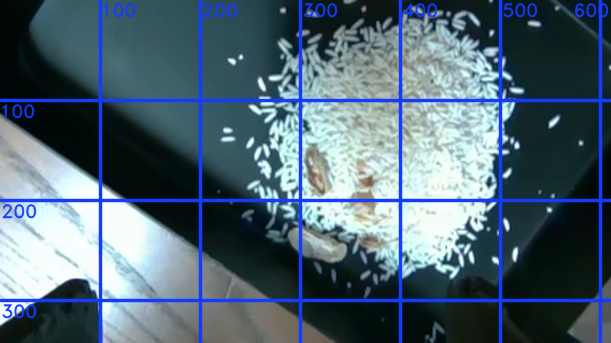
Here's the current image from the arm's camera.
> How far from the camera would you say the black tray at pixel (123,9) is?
9.0 inches.
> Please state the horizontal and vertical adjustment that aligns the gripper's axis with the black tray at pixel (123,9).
Left 2.5 inches, up 0.6 inches.
